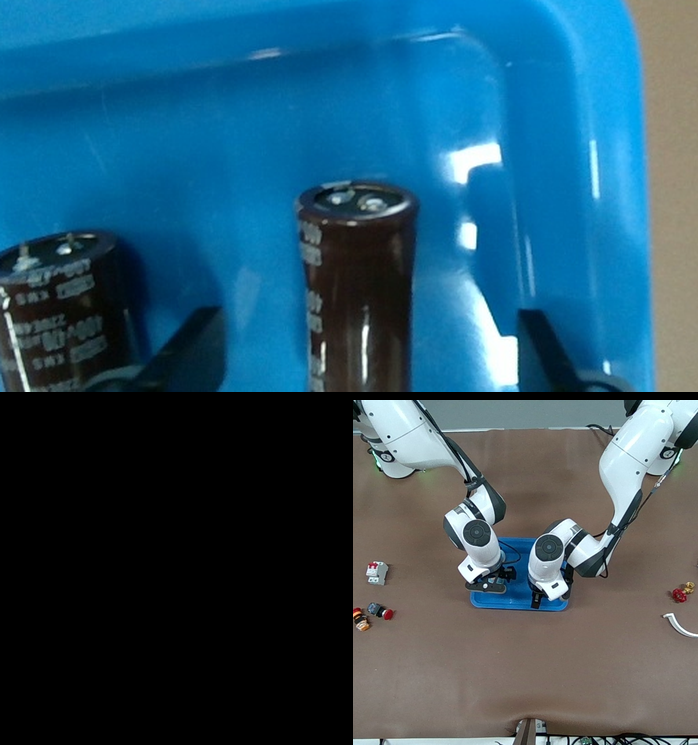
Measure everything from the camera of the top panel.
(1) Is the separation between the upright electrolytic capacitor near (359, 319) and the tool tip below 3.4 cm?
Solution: no
